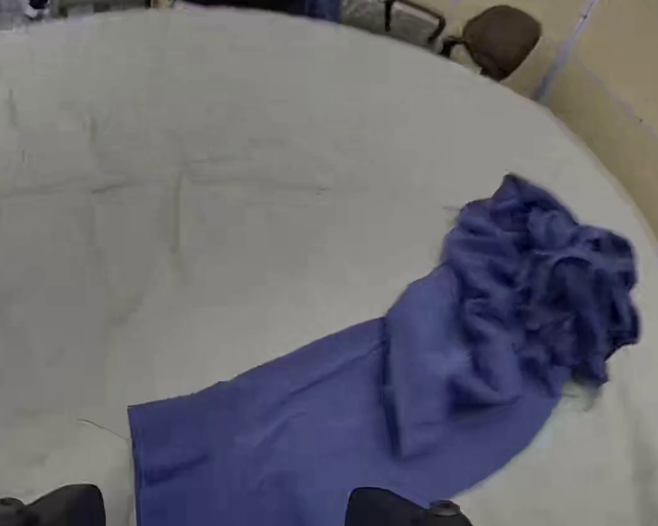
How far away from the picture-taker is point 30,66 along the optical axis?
353mm

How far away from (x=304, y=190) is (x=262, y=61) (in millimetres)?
310

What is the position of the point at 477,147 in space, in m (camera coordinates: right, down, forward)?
(0.233, -0.178, 0.521)

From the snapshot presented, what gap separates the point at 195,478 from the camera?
0.143m

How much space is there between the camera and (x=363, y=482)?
6.72 inches

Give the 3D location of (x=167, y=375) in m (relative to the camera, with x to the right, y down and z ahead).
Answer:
(-0.085, 0.059, 0.171)

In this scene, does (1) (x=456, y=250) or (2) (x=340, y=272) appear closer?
(2) (x=340, y=272)

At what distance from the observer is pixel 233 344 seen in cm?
19.6

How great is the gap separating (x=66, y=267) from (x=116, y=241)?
1.52 inches

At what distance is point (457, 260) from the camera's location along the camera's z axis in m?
0.300

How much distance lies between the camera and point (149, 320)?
0.187m

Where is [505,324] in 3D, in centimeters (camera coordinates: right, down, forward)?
(14.4, 4.3, 27.2)

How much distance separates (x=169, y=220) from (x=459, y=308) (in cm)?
22.5

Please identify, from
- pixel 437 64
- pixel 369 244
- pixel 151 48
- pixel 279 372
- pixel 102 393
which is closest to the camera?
pixel 102 393

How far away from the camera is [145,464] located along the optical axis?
13.8 cm

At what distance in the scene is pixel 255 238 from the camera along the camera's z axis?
0.829ft

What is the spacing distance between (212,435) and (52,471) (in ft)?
0.284

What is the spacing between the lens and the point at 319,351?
0.212 m

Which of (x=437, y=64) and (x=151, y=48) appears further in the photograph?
(x=437, y=64)

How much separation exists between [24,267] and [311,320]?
0.639ft

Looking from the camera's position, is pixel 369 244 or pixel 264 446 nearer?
pixel 264 446

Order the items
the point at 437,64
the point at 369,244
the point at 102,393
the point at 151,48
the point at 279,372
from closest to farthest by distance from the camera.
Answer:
the point at 102,393 → the point at 279,372 → the point at 369,244 → the point at 151,48 → the point at 437,64

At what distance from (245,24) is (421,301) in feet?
2.144
